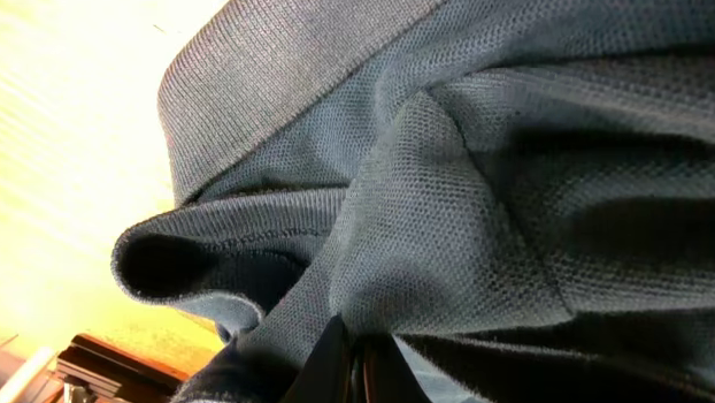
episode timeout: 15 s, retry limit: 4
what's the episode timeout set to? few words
15 s
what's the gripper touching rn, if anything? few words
grey-blue knit fabric
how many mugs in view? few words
none, no mugs visible
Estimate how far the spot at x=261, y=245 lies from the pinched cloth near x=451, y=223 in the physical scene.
7.3 cm
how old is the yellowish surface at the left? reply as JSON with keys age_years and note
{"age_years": null, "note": "can't tell age from a photo"}
